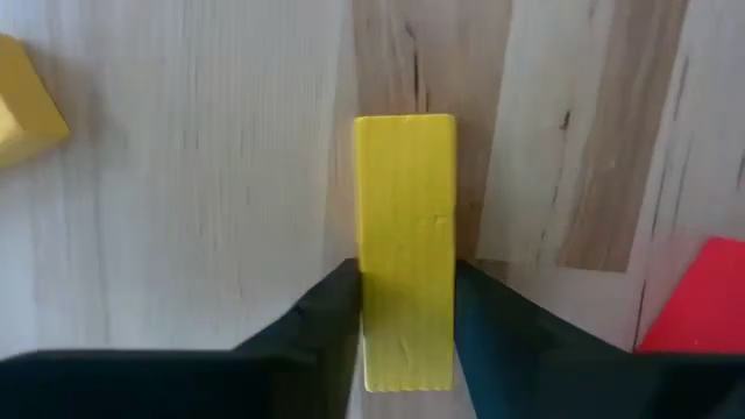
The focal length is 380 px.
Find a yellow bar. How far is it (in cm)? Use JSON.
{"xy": [405, 210], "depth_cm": 9.4}
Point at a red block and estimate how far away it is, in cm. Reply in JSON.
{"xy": [699, 296], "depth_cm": 10.3}
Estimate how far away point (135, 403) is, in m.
0.036
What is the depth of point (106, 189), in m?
0.107
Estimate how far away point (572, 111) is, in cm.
10.0
